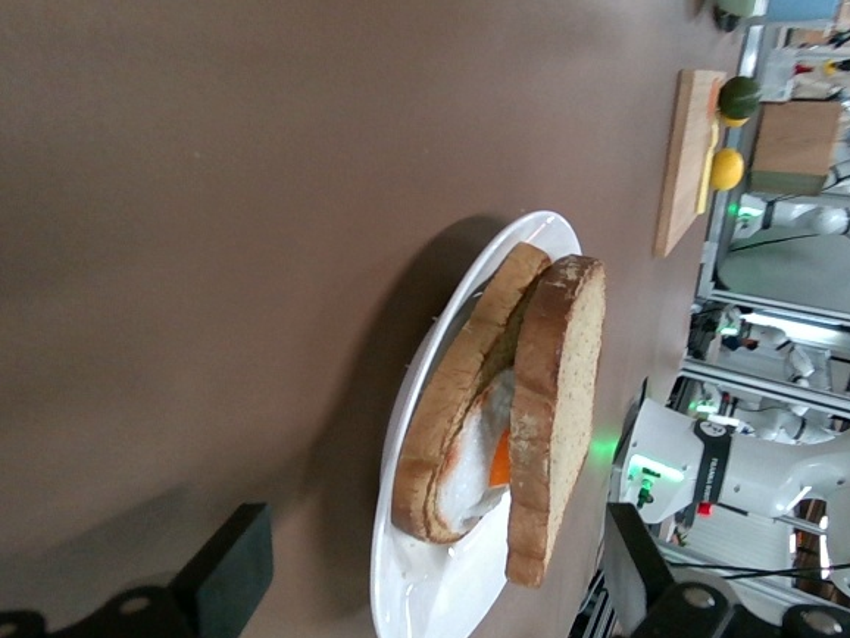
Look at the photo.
Q1. Which way, and how far, should the hand shift sideways to be centered on the egg slice near x=471, y=456, in centimetres? Reply in plain English.
A1. 0.8 centimetres to the right to line up with the egg slice near x=471, y=456.

Q2. Where along the depth axis is the egg slice near x=471, y=456, counting from the camera, in centimetres? Reply in plain English.
A2. Its depth is about 24.5 centimetres.

